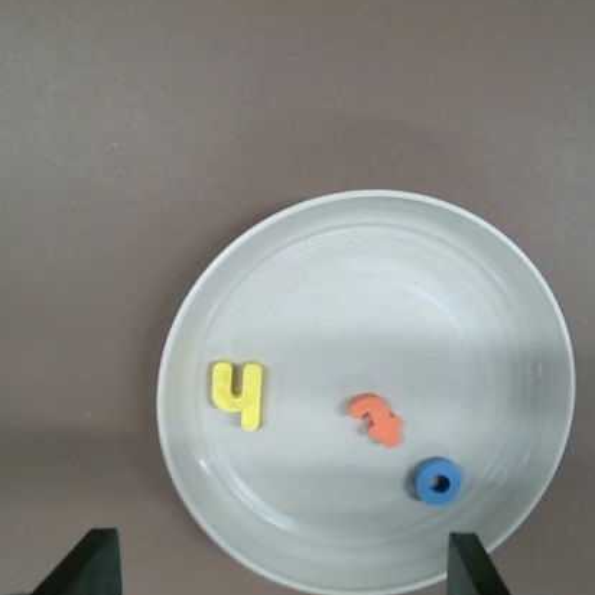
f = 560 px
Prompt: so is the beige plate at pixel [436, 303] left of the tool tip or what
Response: no

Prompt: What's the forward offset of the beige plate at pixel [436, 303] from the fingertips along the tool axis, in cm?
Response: approximately 12.0 cm

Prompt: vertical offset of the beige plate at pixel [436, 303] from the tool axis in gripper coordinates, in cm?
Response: up 6.5 cm

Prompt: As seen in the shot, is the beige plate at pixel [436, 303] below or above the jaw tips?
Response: above

